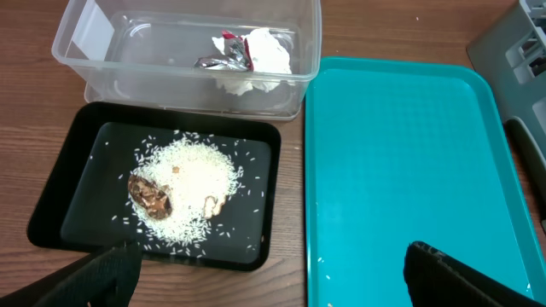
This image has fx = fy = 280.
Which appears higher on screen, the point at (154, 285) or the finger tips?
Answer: The finger tips
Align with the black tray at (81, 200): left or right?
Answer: Left
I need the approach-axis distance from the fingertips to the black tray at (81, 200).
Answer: 8.6 inches
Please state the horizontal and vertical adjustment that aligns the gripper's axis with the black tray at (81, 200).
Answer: Left 9.7 inches, then down 5.4 inches
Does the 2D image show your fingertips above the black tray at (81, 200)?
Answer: No
